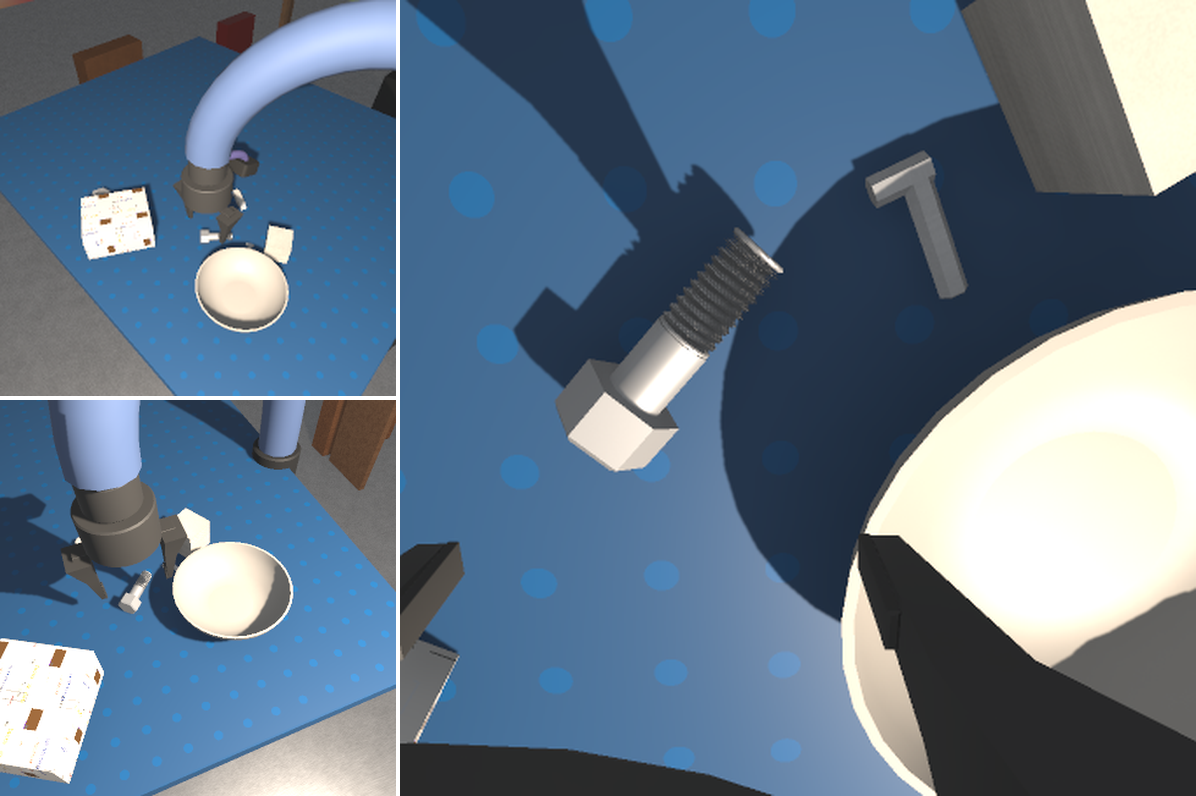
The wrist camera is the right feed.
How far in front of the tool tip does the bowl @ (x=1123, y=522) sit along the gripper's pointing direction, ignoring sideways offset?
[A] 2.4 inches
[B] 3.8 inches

A

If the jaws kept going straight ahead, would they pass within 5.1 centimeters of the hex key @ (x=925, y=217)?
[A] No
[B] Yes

A

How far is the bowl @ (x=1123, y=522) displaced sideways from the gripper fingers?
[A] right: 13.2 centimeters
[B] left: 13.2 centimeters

A

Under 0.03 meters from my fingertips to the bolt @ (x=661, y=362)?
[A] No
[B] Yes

A

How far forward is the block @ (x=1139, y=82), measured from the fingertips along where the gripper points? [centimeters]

1.5 centimeters.

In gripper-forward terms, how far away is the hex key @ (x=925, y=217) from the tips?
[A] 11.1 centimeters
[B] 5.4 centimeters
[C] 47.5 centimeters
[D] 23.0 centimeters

B

